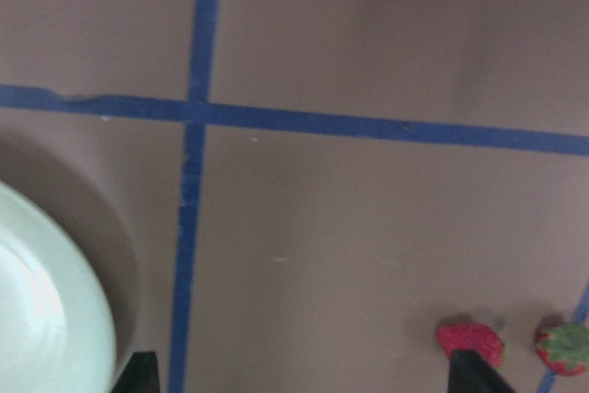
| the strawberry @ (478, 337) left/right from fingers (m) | 0.103 to the right |
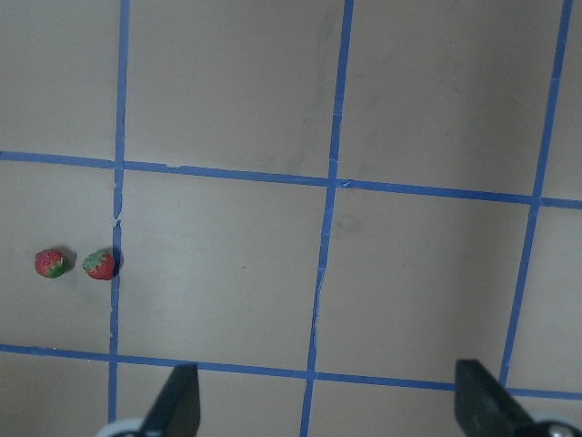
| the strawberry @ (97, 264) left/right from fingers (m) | 0.233 to the left |
